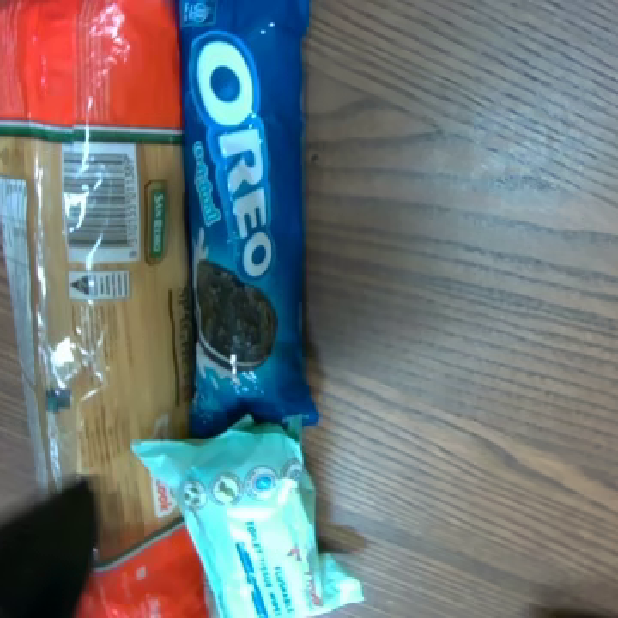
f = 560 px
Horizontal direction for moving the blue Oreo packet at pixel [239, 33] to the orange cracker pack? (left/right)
Left.
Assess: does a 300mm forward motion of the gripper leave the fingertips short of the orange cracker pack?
No.
